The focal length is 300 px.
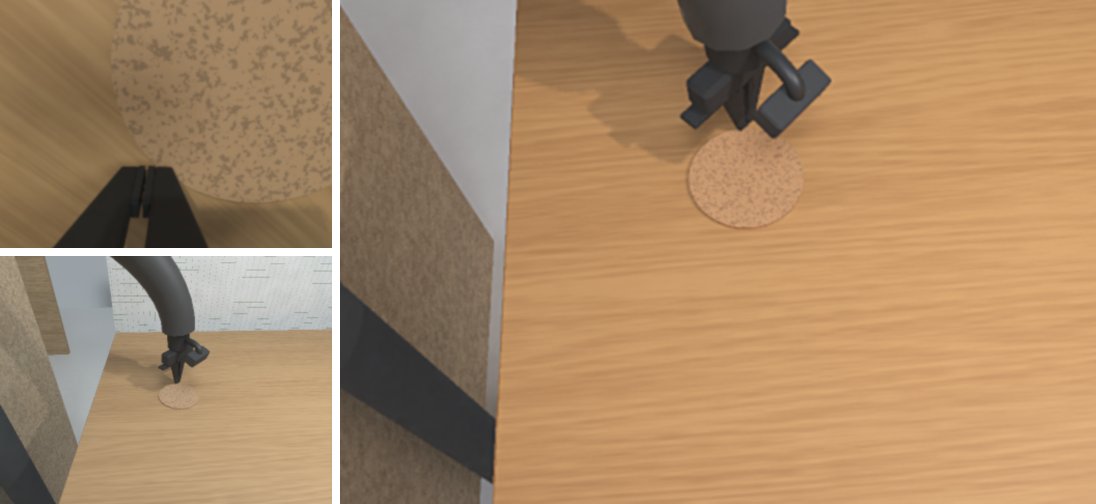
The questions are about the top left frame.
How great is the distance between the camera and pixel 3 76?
0.100m

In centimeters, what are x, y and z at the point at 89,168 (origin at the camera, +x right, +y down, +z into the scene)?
(-2.8, 1.6, 11.2)

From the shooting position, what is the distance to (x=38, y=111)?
0.341 ft

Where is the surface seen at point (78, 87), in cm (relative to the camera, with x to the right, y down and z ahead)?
(-2.9, -1.2, 10.0)

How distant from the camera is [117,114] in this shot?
0.337ft

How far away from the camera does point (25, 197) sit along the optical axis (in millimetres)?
118

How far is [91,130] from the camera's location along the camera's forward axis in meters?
0.106

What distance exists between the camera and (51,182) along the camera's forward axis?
0.115 meters

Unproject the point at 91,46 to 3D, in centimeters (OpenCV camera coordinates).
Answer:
(-2.4, -2.5, 9.4)

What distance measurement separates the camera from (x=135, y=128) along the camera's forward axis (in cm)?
10.0

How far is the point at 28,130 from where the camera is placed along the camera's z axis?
0.351 feet

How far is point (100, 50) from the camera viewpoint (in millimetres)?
95
